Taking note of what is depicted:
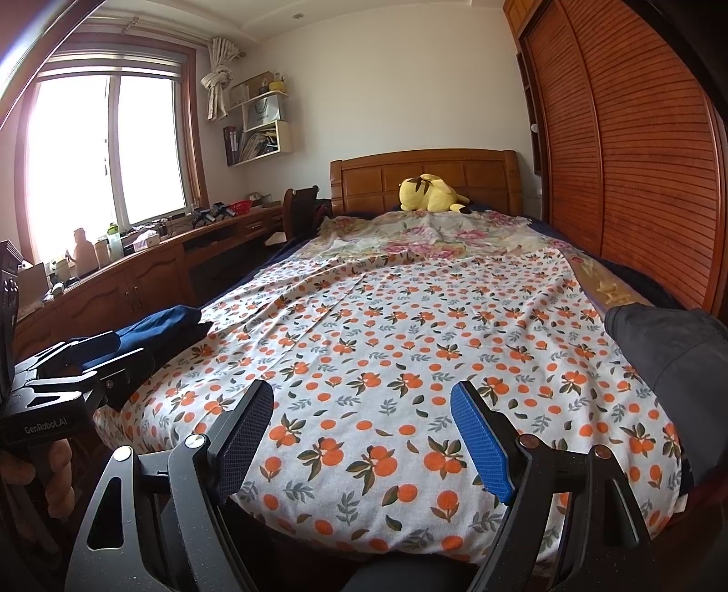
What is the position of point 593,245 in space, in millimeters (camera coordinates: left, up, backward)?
(-956, 263, -842)

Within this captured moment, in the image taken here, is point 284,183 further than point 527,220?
Yes

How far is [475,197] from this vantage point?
177.0cm

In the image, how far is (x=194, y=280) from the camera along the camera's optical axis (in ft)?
4.28

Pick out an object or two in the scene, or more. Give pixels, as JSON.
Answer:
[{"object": "orange-print sheet", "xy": [400, 346]}]

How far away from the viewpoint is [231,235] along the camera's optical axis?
1.59 metres

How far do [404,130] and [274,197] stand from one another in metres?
1.23

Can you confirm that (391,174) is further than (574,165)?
Yes

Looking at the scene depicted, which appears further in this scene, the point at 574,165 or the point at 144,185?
the point at 144,185

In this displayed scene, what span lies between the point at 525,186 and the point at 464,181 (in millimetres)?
512

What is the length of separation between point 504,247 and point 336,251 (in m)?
0.71

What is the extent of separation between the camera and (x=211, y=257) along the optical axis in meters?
1.39

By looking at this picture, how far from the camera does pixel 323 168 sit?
6.700ft

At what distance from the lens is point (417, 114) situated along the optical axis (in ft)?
5.57

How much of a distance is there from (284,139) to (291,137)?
4.90 inches

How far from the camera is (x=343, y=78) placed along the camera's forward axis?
166.3 cm

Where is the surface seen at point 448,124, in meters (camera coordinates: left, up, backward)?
(-0.646, 1.362, -1.677)

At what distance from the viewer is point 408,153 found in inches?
70.87
